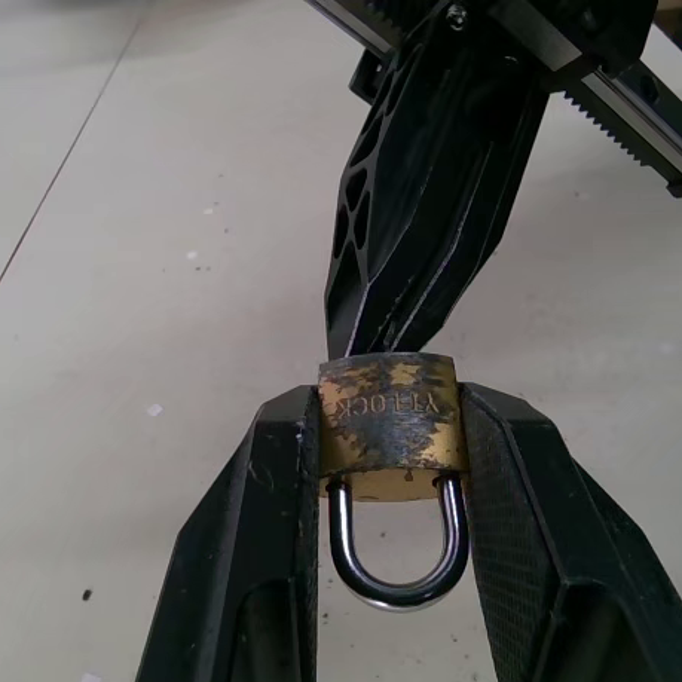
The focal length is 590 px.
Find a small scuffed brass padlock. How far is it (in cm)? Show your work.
Pixel: (393, 427)
Endpoints: (392, 354), (397, 610)
Size in the image = √((397 − 392)² + (610 − 354)²) = 256 px
True size ≈ 3.9 cm
Distance from the camera = focal length × true size / size in the image = 590 × 3.9 / 256 = 9.0 cm
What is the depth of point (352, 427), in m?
0.090
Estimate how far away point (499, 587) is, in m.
0.074
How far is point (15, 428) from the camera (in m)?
0.226
